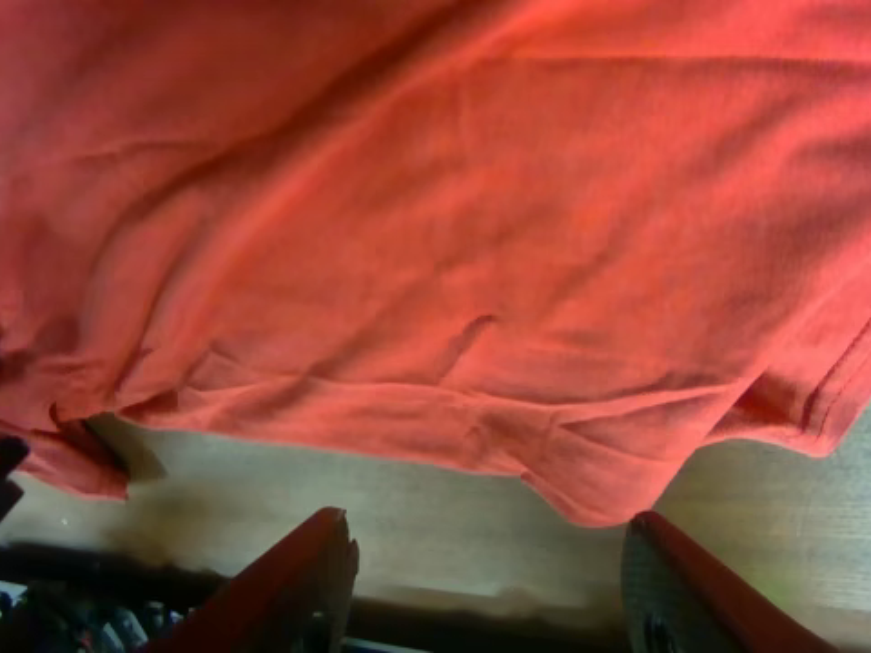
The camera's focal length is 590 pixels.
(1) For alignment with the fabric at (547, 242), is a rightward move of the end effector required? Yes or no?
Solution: Yes
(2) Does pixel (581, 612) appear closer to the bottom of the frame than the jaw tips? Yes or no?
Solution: Yes
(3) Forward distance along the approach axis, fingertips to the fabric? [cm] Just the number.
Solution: 12.9
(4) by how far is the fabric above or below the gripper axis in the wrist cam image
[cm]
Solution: up by 1.1
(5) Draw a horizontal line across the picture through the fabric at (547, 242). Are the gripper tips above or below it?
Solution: Below
